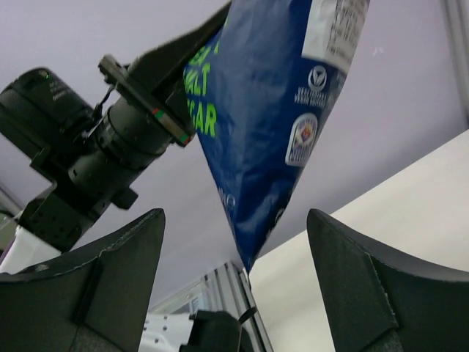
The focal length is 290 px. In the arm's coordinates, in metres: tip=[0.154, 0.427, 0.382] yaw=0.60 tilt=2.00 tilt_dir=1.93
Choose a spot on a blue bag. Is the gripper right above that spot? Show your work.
Blue bag: at (264, 84)
Where the gripper would land: below the image
Gap right in the image: about 0.041 m
Gap up in the image: about -0.021 m (measured in the arm's xy plane; from this camera angle, the point appears above the landing spot)
Image right, in the arm's axes = (cos(yaw), sin(yaw)) = (cos(0.60), sin(0.60)) = (0.825, 0.565)
Image up, in the arm's axes = (-sin(yaw), cos(yaw)) = (-0.565, 0.825)
Move = gap right * image right + gap up * image up = 0.041 * (0.825, 0.565) + (-0.021) * (-0.565, 0.825) = (0.046, 0.006) m
New position = tip + move = (0.154, 0.427) + (0.046, 0.006) = (0.200, 0.433) m
Length of the move = sqrt(0.046^2 + 0.006^2) = 0.046 m
Lined up (within 0.02 m)? 0.046 >= 0.02, so no
